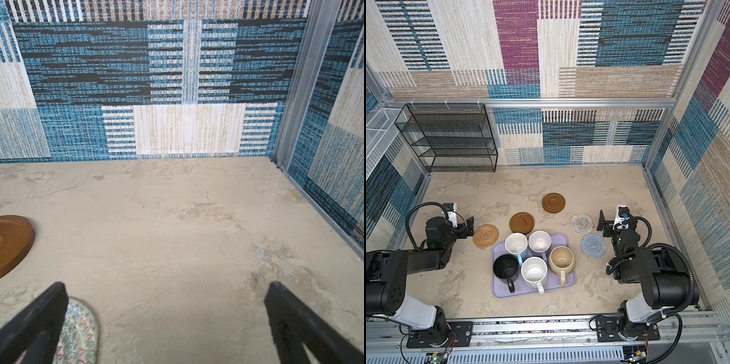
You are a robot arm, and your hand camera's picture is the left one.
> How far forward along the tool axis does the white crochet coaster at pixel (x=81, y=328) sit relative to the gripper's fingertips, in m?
The fingertips would come level with the white crochet coaster at pixel (x=81, y=328) after a forward move of 0.052 metres.
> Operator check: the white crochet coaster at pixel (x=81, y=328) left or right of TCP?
Measured against the claw, the white crochet coaster at pixel (x=81, y=328) lies left.
